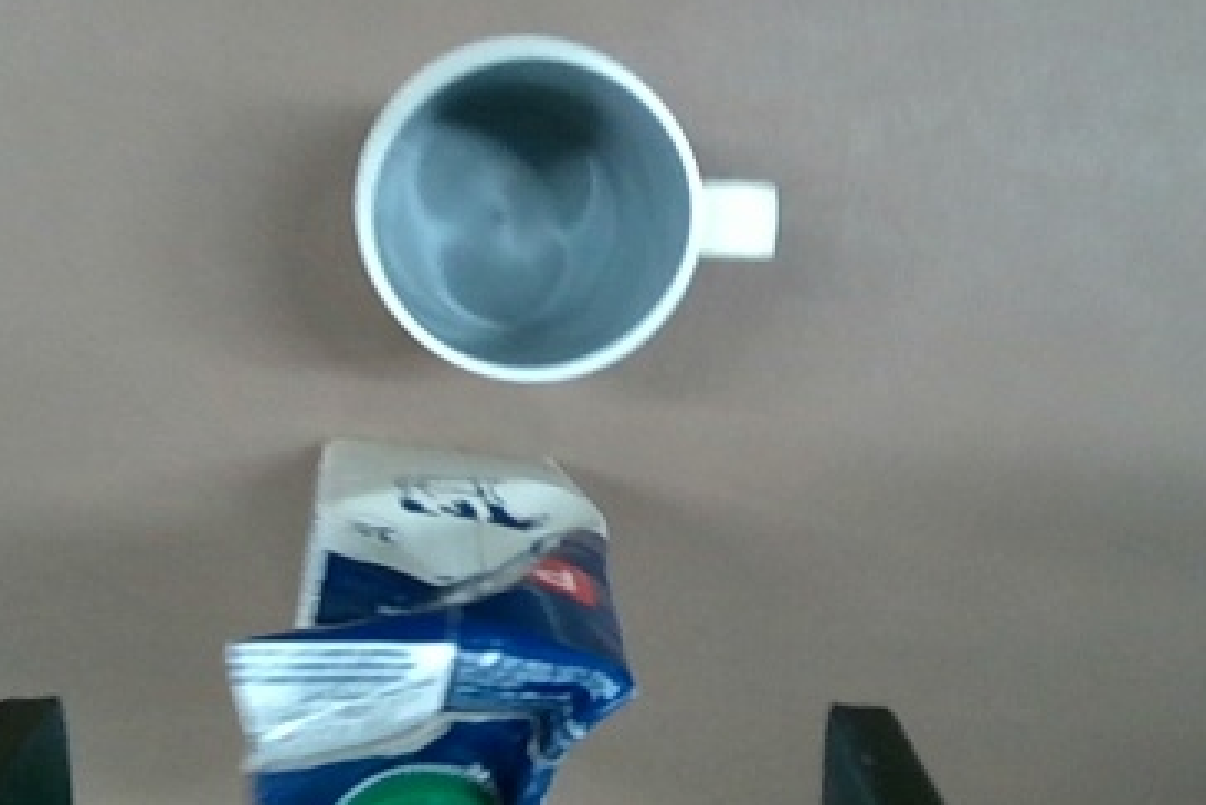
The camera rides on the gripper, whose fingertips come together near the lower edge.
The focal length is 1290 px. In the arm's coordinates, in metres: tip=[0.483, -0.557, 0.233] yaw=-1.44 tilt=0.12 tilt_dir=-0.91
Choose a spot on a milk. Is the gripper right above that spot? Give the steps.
Milk: pixel (422, 790)
Going straight down, the gripper lands at: (434, 662)
Gap right in the image ≈ -0.003 m
Gap up in the image ≈ -0.020 m
Image right, in the arm's axes = (cos(yaw), sin(yaw)) = (cos(-1.44), sin(-1.44)) = (0.130, -0.991)
Image up, in the arm's axes = (-sin(yaw), cos(yaw)) = (0.991, 0.130)
Move = gap right × image right + gap up × image up = -0.003 × (0.130, -0.991) + (-0.020) × (0.991, 0.130) = (-0.020, 0.000) m
Goal = tip + move = (0.483, -0.557) + (-0.020, 0.000) = (0.463, -0.557) m
Distance to move = √((-0.020)² + 0.000²) = 0.02000 m
Lined up (within 0.02 m)? 0.02000 ≥ 0.02, so no
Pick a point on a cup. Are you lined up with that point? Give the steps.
Cup: pixel (525, 203)
Going straight down, the gripper lands at: (434, 662)
Gap right in the image ≈ 0.036 m
Gap up in the image ≈ 0.086 m
Image right, in the arm's axes = (cos(yaw), sin(yaw)) = (cos(-1.44), sin(-1.44)) = (0.130, -0.991)
Image up, in the arm's axes = (-sin(yaw), cos(yaw)) = (0.991, 0.130)
Move = gap right × image right + gap up × image up = 0.036 × (0.130, -0.991) + 0.086 × (0.991, 0.130) = (0.090, -0.024) m
Goal = tip + move = (0.483, -0.557) + (0.090, -0.024) = (0.573, -0.581) m
Distance to move = √(0.090² + (-0.024)²) = 0.093 m
Lined up (within 0.02 m)? 0.093 ≥ 0.02, so no
